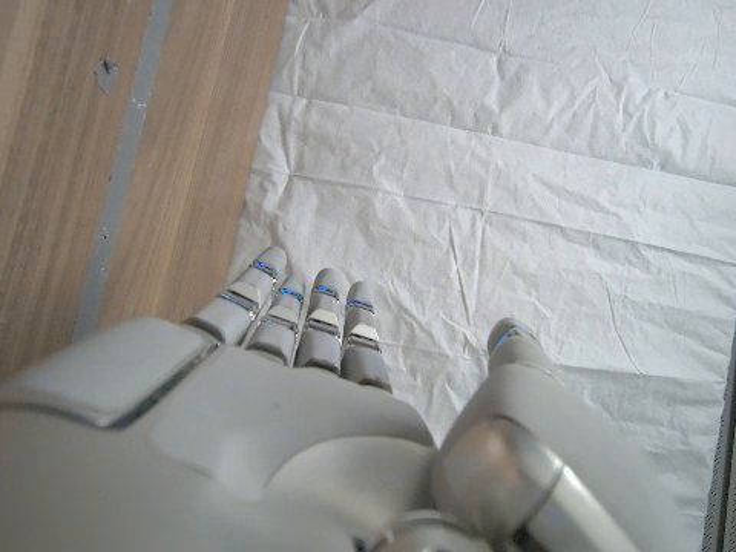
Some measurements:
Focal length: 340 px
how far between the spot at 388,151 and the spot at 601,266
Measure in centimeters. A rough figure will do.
38cm.
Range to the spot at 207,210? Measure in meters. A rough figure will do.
0.37m.
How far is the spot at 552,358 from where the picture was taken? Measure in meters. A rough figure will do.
0.52m.
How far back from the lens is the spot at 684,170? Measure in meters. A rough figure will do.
0.56m.
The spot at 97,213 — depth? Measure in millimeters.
208mm.
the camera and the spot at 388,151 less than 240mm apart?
No.
